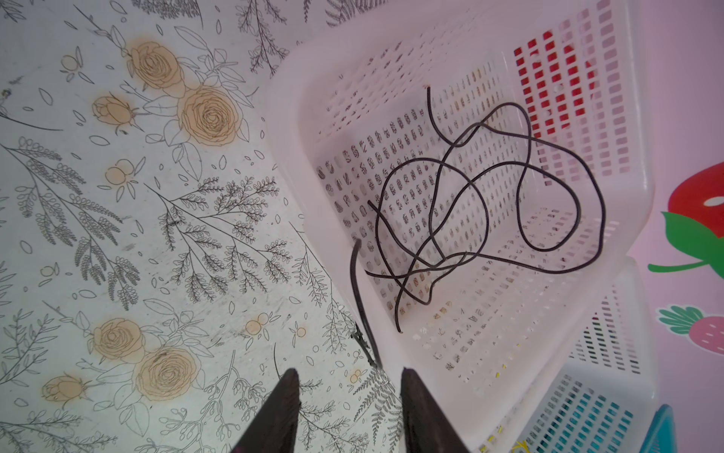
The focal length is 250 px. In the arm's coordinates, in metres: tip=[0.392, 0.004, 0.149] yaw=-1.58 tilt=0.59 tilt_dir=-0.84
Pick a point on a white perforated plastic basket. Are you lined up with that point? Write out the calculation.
White perforated plastic basket: at (549, 55)
Spot straight below the gripper: (277, 288)
Error right in the image ≈ 0.282 m
Error up in the image ≈ 0.219 m
Image right, in the arm's axes = (cos(yaw), sin(yaw)) = (cos(-1.58), sin(-1.58)) = (-0.009, -1.000)
Image up, in the arm's axes = (-sin(yaw), cos(yaw)) = (1.000, -0.009)
Move = error right * image right + error up * image up = 0.282 * (-0.009, -1.000) + 0.219 * (1.000, -0.009) = (0.216, -0.284) m
Target = tip + move = (0.392, 0.004) + (0.216, -0.284) = (0.608, -0.280) m
Distance to move = sqrt(0.216^2 + (-0.284)^2) = 0.357 m
Lined up (within 0.02 m)? 0.357 >= 0.02, so no
